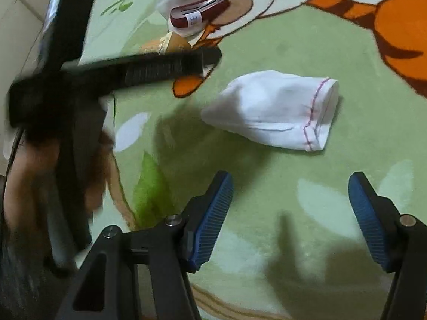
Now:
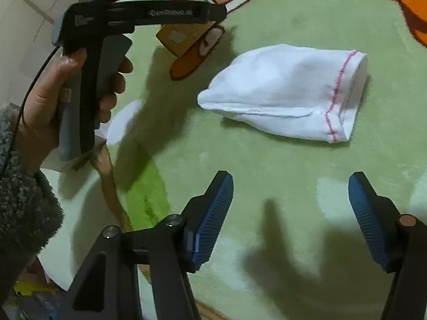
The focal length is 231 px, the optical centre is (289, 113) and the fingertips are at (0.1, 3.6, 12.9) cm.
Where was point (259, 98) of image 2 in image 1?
[251, 115]
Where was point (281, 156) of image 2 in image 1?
[267, 161]
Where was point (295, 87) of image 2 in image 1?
[279, 107]
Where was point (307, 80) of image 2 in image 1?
[289, 101]
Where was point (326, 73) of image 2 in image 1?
[304, 96]
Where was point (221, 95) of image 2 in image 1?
[219, 112]
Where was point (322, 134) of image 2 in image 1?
[301, 144]
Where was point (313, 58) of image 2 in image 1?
[293, 84]
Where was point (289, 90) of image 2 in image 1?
[275, 109]
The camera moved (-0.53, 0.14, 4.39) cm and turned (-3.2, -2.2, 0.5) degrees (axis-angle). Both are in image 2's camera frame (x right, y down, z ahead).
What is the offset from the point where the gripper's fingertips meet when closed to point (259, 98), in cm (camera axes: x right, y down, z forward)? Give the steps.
In image 1: (251, 115)
Lens distortion: small
With the camera's turn undone = (251, 115) rotated by (3.2, 2.2, -0.5) degrees = (260, 102)
Shift in y = 102 - 98 = 4 px, too small to triangulate
Estimated depth ≈ 16.8 cm
Right of the camera = (x - centre x) · depth / focal length = (259 - 289) · 16.8 / 231 = -2.2 cm
Down from the camera = (y - centre y) · depth / focal length = (98 - 113) · 16.8 / 231 = -1.1 cm
From the fingertips = (right, down, depth) - fingertips = (-2.2, -1.1, 16.8) - (0.1, 3.6, 12.9) = (-2.3, -4.7, 3.9) cm
Would closing now pinch that exact spot? no
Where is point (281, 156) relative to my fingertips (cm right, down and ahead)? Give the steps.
In image 1: (267, 161)
Lens distortion: small
With the camera's turn undone = (267, 161) rotated by (3.2, 2.2, -0.5) degrees = (276, 148)
Shift in y = 148 - 156 = -8 px, too small to triangulate
Estimated depth ≈ 18.2 cm
Right of the camera = (x - centre x) · depth / focal length = (281 - 289) · 18.2 / 231 = -0.6 cm
Down from the camera = (y - centre y) · depth / focal length = (156 - 113) · 18.2 / 231 = 3.4 cm
From the fingertips = (right, down, depth) - fingertips = (-0.6, 3.4, 18.2) - (0.1, 3.6, 12.9) = (-0.7, -0.2, 5.3) cm
Would closing now pinch that exact spot? no
